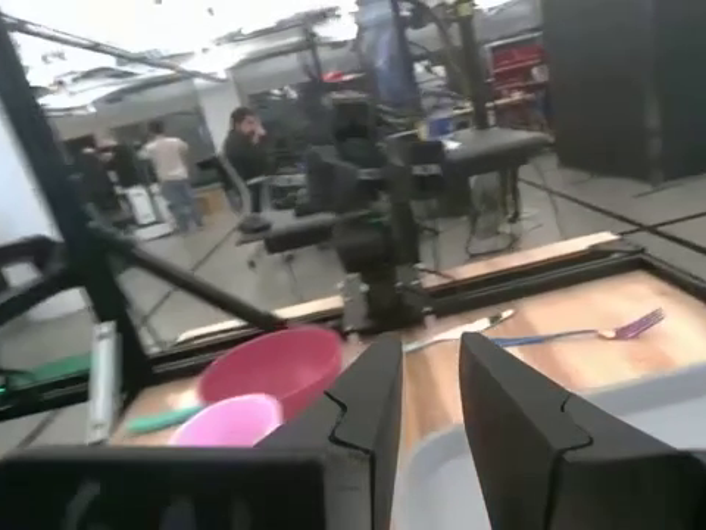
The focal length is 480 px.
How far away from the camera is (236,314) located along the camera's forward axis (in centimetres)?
66.2

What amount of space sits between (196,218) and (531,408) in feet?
15.901

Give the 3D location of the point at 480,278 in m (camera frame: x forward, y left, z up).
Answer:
(0.721, -0.194, -0.021)

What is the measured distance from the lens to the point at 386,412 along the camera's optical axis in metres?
0.070

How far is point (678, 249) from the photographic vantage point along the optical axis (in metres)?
2.677

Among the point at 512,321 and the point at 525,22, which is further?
the point at 525,22

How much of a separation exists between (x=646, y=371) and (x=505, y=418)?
46.0 cm

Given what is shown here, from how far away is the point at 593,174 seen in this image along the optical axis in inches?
170.75

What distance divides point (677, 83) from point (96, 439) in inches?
168.03

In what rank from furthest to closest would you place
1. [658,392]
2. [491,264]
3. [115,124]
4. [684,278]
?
[115,124]
[491,264]
[684,278]
[658,392]

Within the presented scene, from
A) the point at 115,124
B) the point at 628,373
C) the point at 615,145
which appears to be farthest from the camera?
the point at 115,124

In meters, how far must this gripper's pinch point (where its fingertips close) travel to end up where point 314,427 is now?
0.050

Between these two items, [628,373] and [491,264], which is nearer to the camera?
[628,373]

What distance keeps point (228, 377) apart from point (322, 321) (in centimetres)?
22.6

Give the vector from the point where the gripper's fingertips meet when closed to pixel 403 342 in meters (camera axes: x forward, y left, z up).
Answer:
(0.513, -0.049, -0.081)

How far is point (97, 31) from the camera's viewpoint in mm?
4236

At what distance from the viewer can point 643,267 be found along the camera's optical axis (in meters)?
0.645

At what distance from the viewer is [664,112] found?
351.9 centimetres

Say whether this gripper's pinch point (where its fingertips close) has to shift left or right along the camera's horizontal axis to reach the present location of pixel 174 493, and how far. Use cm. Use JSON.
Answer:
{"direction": "left", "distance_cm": 3.1}

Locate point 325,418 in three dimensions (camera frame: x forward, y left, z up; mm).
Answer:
(66, 4, -21)

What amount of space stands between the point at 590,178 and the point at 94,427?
4.802 metres

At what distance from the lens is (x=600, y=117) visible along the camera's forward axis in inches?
158.87

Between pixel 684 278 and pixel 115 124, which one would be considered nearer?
pixel 684 278

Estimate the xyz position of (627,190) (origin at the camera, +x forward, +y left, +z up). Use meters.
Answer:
(3.898, -2.322, 0.629)

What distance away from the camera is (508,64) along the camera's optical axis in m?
4.448

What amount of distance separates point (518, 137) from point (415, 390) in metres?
0.887

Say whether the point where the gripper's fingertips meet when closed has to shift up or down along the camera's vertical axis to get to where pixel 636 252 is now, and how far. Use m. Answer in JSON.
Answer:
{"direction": "up", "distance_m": 0.037}
